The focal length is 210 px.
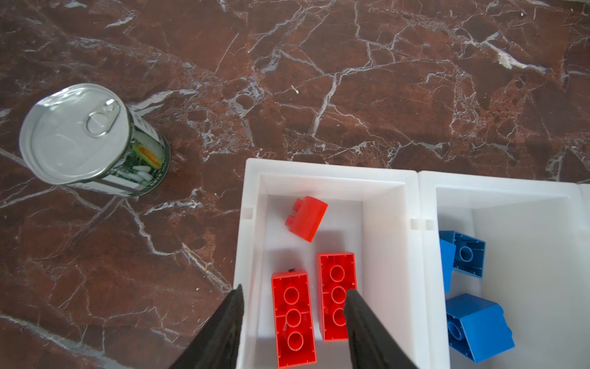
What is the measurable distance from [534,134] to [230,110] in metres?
0.36

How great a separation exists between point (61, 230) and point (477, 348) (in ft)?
1.25

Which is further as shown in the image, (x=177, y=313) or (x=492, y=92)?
(x=492, y=92)

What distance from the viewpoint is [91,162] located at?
153mm

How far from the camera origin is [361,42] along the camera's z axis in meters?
0.26

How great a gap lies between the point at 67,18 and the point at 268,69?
24.4 centimetres

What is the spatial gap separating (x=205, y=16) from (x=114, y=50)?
111 mm

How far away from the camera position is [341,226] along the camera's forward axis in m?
0.21

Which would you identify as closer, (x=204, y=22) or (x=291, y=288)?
(x=291, y=288)

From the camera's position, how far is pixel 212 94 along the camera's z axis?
0.23 m

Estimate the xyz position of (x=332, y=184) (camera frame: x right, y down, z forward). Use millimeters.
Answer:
(29, 1, 157)

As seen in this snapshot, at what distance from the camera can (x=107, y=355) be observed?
18.0cm

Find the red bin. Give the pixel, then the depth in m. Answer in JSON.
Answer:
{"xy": [332, 168], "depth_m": 0.143}

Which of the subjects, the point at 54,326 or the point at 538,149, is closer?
the point at 54,326

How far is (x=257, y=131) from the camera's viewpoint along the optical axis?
0.23 meters

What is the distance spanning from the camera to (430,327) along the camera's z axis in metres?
0.13

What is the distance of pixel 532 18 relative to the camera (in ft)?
0.94

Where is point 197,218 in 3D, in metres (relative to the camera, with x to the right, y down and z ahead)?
(-0.097, 0.033, 0.207)

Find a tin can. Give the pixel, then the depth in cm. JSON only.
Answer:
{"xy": [92, 137], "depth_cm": 15.9}
